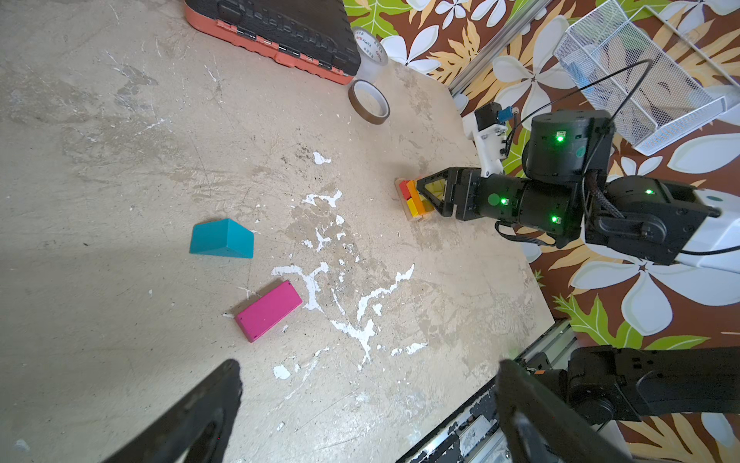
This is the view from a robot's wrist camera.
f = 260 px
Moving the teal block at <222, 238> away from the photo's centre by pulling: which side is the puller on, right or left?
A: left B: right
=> A
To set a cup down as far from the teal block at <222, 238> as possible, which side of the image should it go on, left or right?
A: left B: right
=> B
